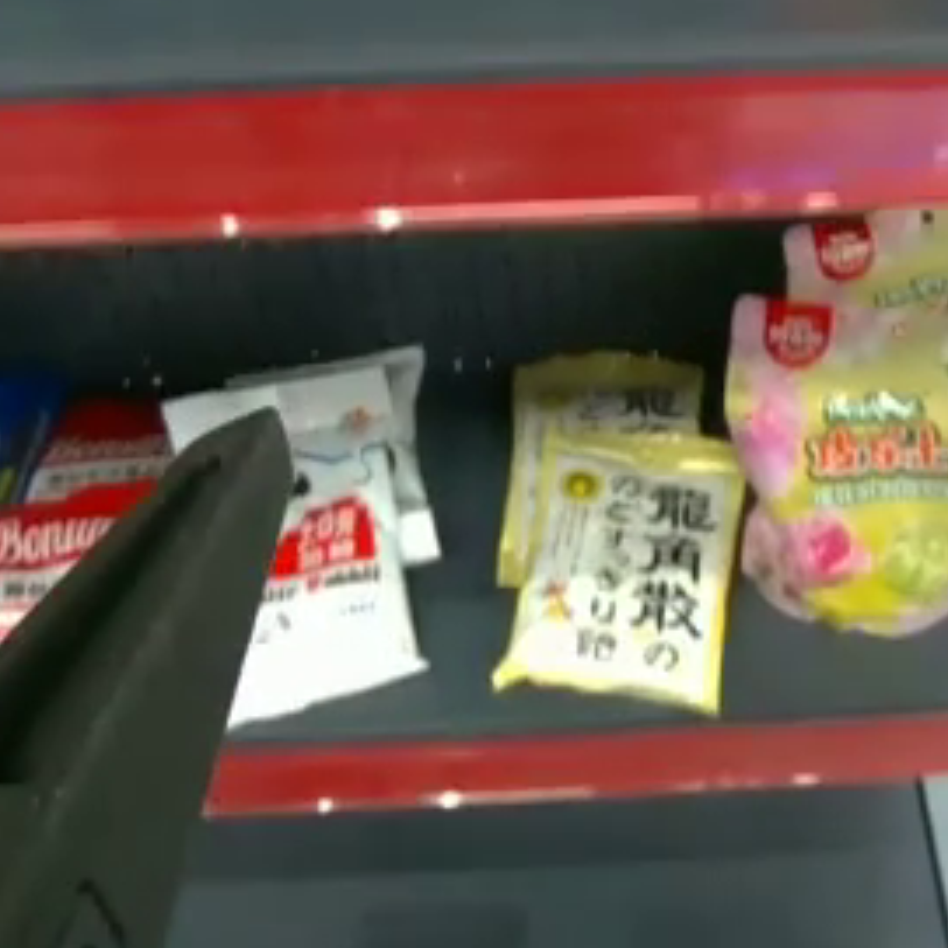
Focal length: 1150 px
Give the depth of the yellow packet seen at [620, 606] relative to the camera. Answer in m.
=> 0.689
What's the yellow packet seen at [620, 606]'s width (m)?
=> 0.118
